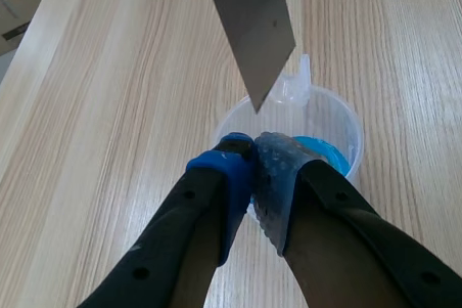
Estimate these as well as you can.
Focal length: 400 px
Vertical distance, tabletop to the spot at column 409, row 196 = 0.0 cm.
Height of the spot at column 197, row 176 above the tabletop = 20.9 cm.
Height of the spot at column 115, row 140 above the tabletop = 0.0 cm.
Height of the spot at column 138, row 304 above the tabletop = 23.3 cm.
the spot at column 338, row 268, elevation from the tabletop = 20.2 cm.
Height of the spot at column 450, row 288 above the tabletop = 21.7 cm.
